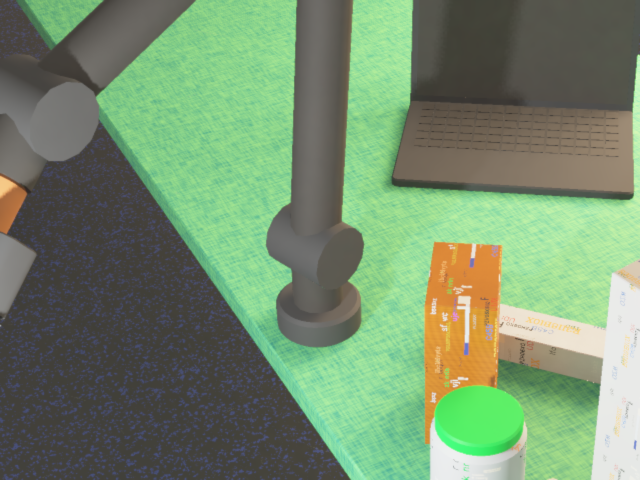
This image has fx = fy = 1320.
I'm wondering how far the jar located at (478, 436) is from the box located at (461, 321).
Approx. 0.4 feet
As seen in the photo, which lies farther from the camera: the box located at (461, 321) or the laptop located at (522, 97)?
The laptop
Depth estimate for the jar located at (478, 436), please.
Approx. 3.8 feet
